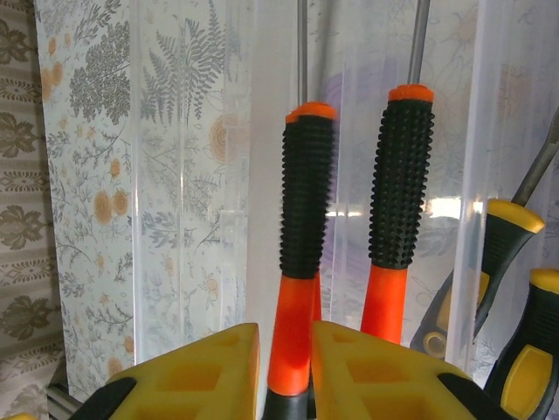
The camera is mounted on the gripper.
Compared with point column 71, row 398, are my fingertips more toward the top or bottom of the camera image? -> The fingertips are closer to the top edge than point column 71, row 398.
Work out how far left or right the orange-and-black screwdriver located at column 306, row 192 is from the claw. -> 0.5 cm to the right, roughly.
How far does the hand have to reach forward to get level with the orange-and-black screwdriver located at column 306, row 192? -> That'd be 1.5 cm.
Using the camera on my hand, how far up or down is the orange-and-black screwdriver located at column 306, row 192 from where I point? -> 3.7 cm up in the wrist view.
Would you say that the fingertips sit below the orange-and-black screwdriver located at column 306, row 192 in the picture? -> Yes.
